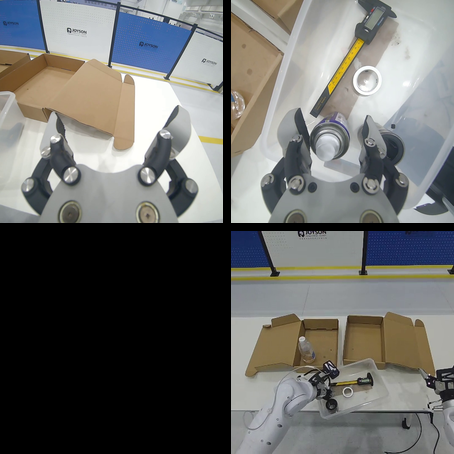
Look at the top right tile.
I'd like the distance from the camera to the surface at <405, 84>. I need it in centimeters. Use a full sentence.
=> The camera sees the surface at <405, 84> at a depth of 19.3 cm.
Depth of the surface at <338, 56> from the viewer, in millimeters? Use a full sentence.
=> The camera sees the surface at <338, 56> at a depth of 190 mm.
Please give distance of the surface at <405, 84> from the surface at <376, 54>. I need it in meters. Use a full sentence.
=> From the surface at <405, 84> to the surface at <376, 54> it is 0.075 m.
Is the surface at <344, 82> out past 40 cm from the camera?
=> No.
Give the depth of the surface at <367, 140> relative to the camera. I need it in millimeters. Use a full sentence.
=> From the lens, the surface at <367, 140> is about 96 mm away.
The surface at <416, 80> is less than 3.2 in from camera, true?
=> No.
